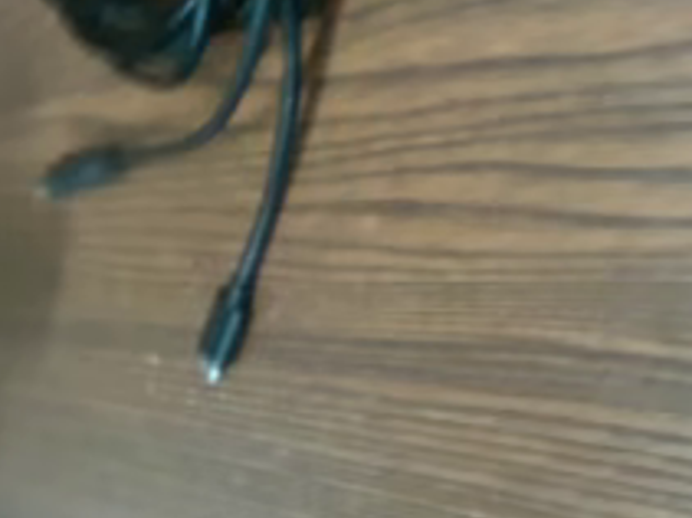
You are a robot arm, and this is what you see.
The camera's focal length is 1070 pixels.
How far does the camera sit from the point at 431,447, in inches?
Around 10.4 in.
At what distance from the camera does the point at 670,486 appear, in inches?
Looks like 8.5 in.
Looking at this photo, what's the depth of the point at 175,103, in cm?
The point at 175,103 sits about 30.6 cm away.
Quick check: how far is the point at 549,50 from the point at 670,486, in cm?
About 9.3 cm apart.
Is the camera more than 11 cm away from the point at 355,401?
yes
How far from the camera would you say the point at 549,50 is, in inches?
Approximately 8.6 in.
